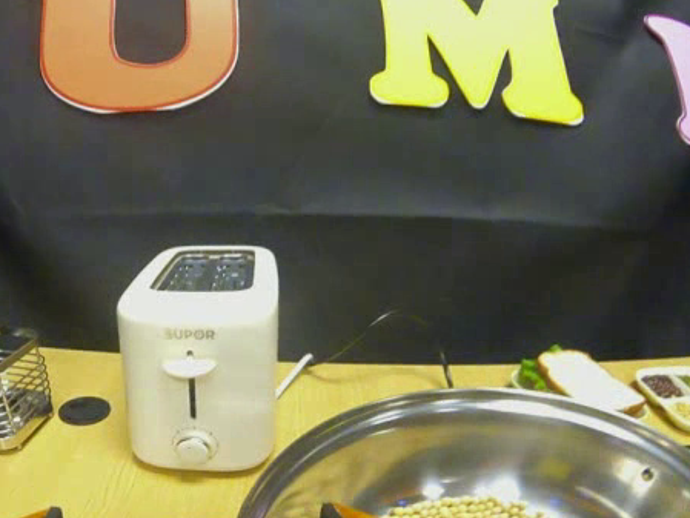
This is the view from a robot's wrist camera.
depth order the surface at (159,291) vs the steel pot @ (543,471) - farther: the surface at (159,291)
straight-line distance the wooden table @ (8,486) to the white toaster @ (197,352): 19.0 cm
the white toaster @ (197,352) distance from lens: 31.5 cm
the surface at (105,498) depth (from camera): 27.7 cm
which nearer the surface at (16,257) or the wooden table @ (8,486): the wooden table @ (8,486)
foreground pick, the surface at (19,265) vs the surface at (569,71): the surface at (19,265)
the surface at (100,297) depth from viewpoint: 60.4 cm
the surface at (553,40) camera depth: 66.9 cm
